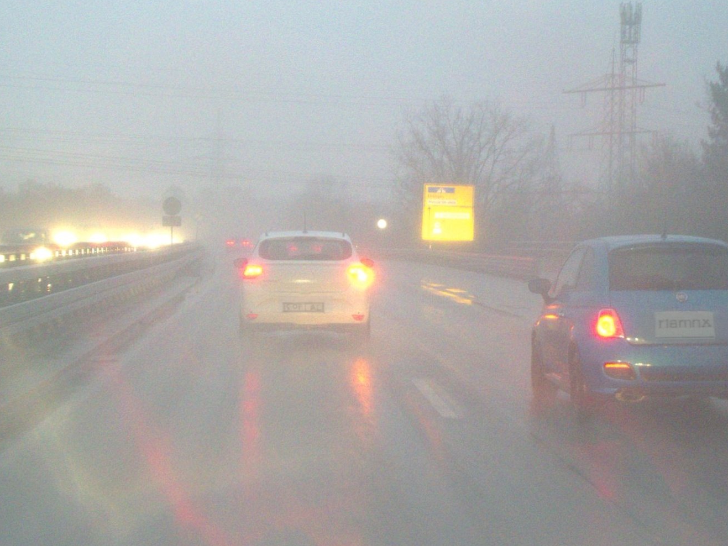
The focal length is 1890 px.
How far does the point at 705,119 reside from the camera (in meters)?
13.8

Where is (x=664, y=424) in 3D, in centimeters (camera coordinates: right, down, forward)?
(215, 108, 1371)

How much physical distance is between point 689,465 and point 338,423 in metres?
10.1

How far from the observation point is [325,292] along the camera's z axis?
923 inches

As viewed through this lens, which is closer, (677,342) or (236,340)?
(677,342)

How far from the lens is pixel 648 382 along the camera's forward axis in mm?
13636

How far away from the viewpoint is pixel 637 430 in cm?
1373

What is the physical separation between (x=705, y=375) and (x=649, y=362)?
0.41 metres

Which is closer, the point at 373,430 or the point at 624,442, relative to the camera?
the point at 624,442

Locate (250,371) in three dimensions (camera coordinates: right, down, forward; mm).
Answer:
(-1407, 1218, 23463)

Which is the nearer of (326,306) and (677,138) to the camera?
(677,138)

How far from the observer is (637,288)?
45.5 ft

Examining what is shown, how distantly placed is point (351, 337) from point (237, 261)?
170 cm

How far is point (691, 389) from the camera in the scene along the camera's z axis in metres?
13.7

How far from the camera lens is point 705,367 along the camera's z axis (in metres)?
13.7

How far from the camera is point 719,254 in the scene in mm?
13821

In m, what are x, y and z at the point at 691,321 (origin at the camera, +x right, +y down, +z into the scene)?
(2.36, 0.35, 13.76)

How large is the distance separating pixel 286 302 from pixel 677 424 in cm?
1027

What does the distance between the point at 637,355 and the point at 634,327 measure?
0.20 meters

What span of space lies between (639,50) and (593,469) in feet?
9.90

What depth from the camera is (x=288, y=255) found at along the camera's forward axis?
23.5 meters
